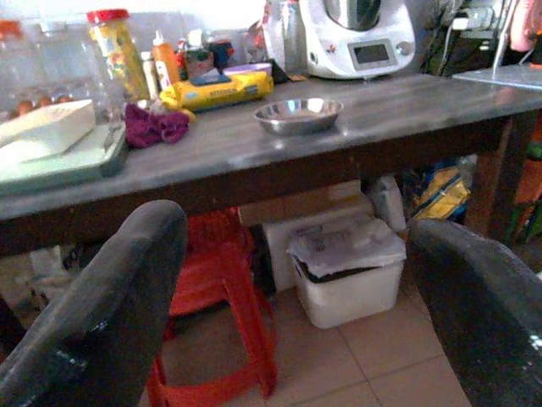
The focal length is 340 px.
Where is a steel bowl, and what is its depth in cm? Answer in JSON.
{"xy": [301, 122], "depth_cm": 53.1}
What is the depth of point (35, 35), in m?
0.887
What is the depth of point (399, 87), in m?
0.789
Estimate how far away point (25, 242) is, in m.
0.496
